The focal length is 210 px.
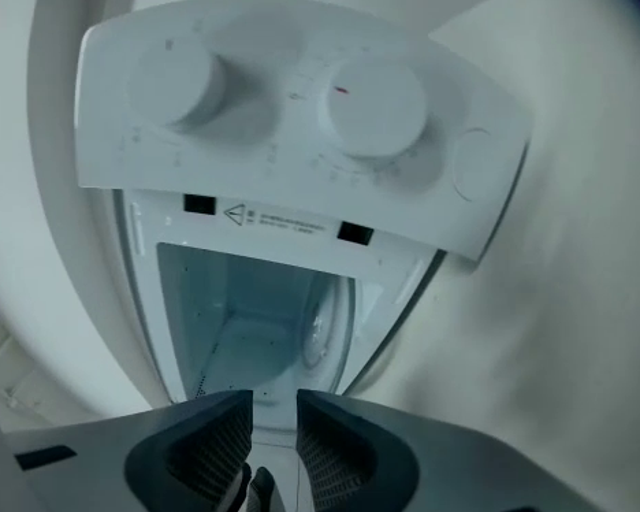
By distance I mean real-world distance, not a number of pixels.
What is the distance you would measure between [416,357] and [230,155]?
0.190 metres

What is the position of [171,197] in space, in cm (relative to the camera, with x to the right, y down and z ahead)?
(-9.0, -4.0, 10.8)

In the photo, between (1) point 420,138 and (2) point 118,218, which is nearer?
(1) point 420,138

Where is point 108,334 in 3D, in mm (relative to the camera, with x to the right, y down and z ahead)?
(-801, 277, 496)

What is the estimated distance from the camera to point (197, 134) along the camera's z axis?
74 millimetres

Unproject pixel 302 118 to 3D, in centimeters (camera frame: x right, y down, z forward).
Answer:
(-0.5, -5.4, 7.6)

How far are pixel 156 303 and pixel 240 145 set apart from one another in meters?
0.161

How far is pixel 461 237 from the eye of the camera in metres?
0.106

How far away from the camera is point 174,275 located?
0.165 metres

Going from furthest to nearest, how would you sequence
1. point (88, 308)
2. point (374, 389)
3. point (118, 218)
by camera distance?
point (88, 308), point (374, 389), point (118, 218)

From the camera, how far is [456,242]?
0.355 ft

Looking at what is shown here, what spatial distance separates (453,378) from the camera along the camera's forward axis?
0.382ft

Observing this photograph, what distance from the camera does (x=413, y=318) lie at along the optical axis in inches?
6.99

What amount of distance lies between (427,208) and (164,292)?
203 millimetres

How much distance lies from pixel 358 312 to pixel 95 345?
40.82 inches

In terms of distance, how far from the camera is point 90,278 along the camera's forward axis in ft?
1.365

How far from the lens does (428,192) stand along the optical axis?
9.4cm

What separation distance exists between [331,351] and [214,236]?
183 mm

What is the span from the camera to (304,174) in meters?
0.089

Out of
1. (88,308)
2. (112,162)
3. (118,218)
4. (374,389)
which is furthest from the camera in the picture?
(88,308)

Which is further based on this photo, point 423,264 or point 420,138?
point 423,264

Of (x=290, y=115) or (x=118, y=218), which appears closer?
(x=290, y=115)

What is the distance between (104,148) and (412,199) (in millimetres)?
153
